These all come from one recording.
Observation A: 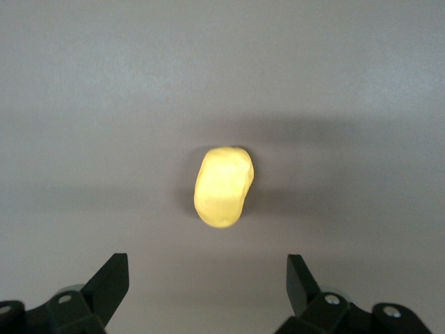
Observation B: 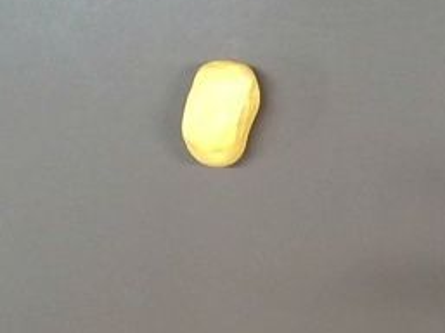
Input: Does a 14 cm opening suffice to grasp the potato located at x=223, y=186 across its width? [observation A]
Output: Yes.
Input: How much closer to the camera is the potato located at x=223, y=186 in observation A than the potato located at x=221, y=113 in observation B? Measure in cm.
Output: 29.9 cm.
